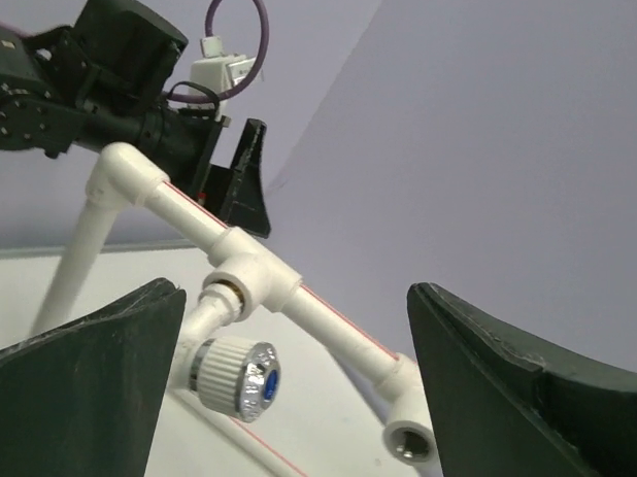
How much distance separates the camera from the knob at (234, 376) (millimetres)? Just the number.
217
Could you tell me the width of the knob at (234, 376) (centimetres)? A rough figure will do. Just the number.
5
